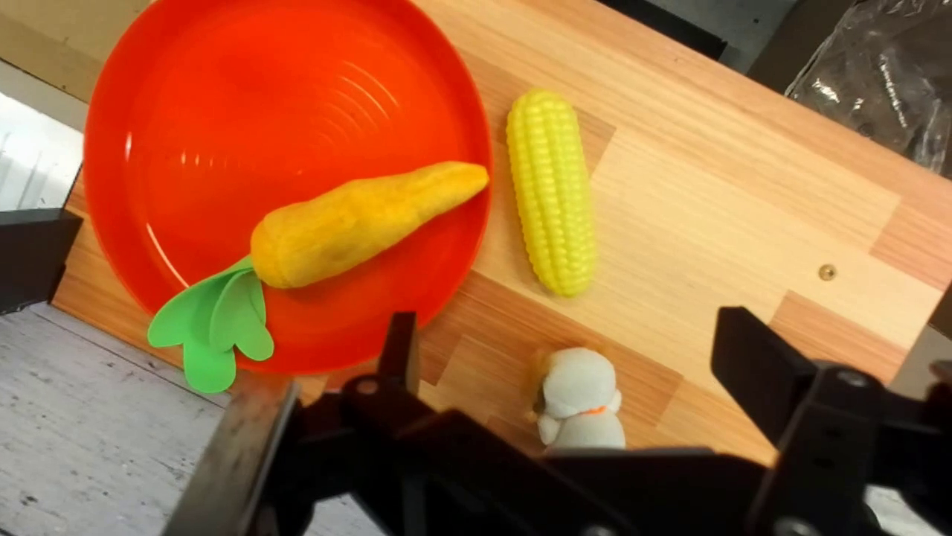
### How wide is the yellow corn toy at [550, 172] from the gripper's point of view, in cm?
3.2

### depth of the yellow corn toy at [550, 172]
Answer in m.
0.234

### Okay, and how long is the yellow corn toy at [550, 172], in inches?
3.6

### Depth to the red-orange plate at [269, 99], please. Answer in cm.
25.6

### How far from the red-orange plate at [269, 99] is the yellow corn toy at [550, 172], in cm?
13.6

